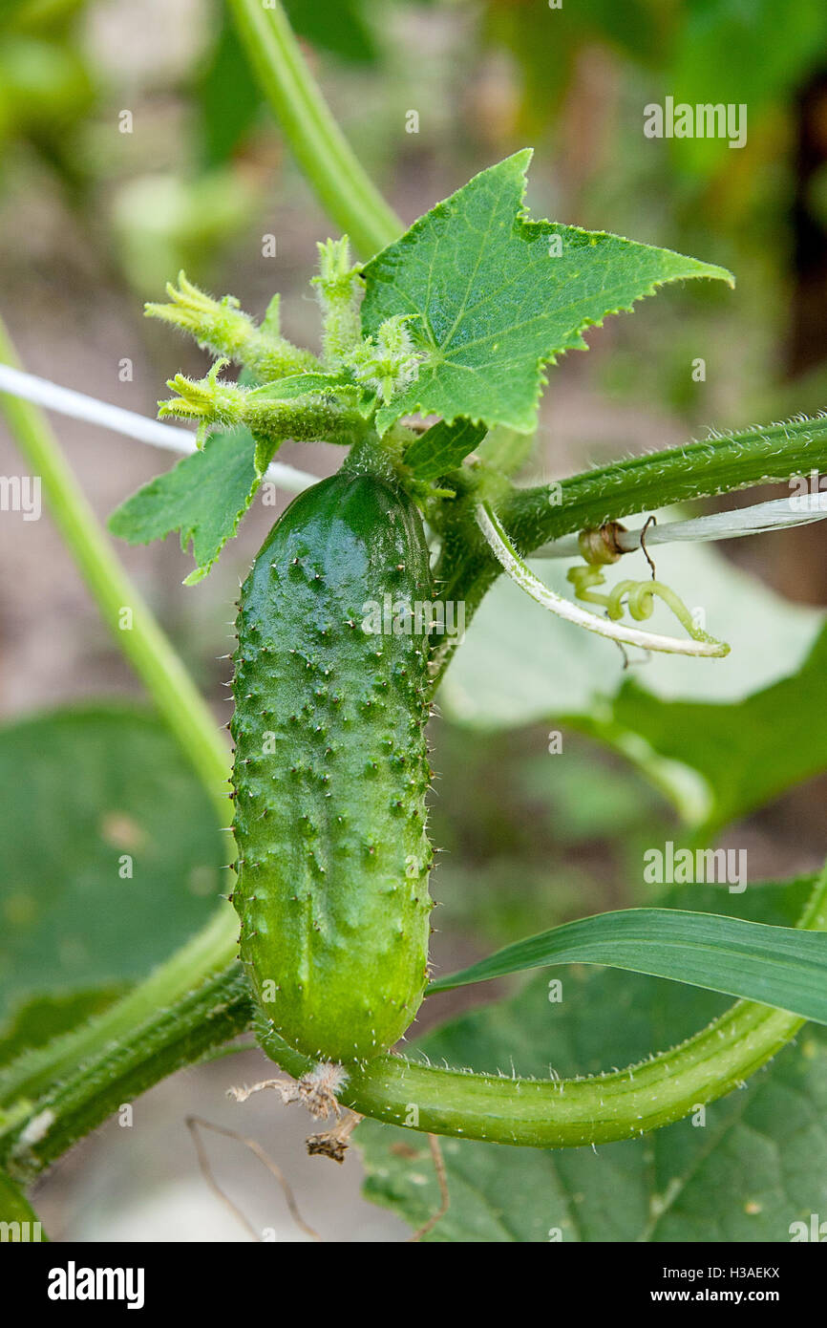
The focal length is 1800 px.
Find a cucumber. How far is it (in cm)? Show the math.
Location: (333, 770)
Edges: (333, 476), (333, 1058)
Size in pixels = 1058 - 476 = 582 px
Actual size ≈ 9.0 cm
Depth = focal length · actual size / size in pixels = 1800 · 9.0 / 582 = 27.8 cm
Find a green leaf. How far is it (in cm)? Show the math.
Location: (503, 296)
Edges: (365, 331), (718, 267)
Size in pixels = √((718 - 365)² + (331 - 267)²) = 359 px
Actual size ≈ 5.4 cm
Depth = focal length · actual size / size in pixels = 1800 · 5.4 / 359 = 27.1 cm
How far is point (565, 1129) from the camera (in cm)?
29.1
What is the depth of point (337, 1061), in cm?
28.6
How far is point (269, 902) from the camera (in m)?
0.278
